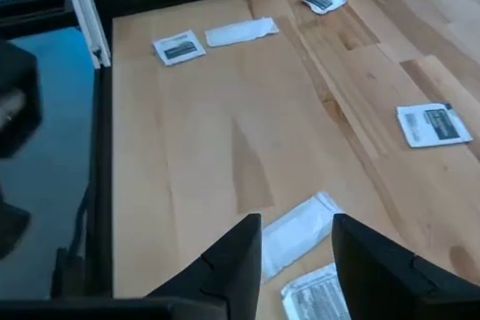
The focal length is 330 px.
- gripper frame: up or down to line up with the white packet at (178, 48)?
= up
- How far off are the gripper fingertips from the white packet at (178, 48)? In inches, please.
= 14.0
